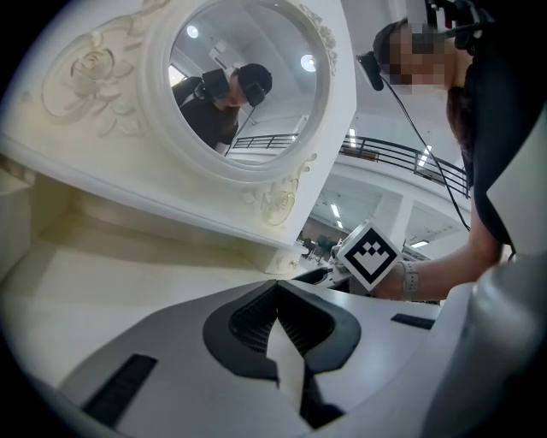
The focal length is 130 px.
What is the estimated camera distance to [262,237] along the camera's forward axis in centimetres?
23.1

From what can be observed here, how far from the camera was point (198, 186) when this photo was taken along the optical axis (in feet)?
0.721

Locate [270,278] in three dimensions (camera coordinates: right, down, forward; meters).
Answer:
(-0.007, 0.143, 0.289)

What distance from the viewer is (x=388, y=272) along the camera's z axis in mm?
125

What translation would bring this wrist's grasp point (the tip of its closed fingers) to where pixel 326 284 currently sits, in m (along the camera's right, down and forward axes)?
(0.067, 0.041, 0.055)

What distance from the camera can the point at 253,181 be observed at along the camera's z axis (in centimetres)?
29.8

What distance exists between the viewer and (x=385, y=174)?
180.6cm

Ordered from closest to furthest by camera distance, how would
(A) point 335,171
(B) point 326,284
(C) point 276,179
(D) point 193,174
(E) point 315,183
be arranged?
1. (B) point 326,284
2. (D) point 193,174
3. (C) point 276,179
4. (E) point 315,183
5. (A) point 335,171

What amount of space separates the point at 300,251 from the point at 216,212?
9.65 inches

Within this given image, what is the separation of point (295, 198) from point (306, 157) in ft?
0.478

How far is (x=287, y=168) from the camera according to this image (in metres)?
0.365

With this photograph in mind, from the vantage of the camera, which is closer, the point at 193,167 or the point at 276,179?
the point at 193,167

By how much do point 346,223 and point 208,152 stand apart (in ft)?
13.235

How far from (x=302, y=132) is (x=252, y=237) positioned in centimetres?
40.8

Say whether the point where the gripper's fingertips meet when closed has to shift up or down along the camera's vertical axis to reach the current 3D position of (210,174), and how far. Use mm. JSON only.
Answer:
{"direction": "up", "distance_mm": 134}

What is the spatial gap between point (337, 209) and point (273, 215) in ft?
12.633

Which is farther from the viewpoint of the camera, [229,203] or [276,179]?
[276,179]

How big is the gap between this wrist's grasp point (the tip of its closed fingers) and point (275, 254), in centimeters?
19.4

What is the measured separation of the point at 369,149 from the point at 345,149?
0.554 m

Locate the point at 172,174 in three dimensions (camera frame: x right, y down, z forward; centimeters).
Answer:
(-16.8, -7.3, 17.6)

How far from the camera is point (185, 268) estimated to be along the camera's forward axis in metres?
0.165

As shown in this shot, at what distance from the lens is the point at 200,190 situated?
225 mm

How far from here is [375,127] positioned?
2.499 meters

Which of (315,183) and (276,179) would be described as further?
(315,183)

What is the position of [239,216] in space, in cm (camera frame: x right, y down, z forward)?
(-8.5, -0.5, 32.0)

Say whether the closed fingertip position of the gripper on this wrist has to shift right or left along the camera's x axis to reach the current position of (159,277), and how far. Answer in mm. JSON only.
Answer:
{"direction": "left", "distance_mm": 146}

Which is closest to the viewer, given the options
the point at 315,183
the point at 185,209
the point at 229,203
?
the point at 185,209
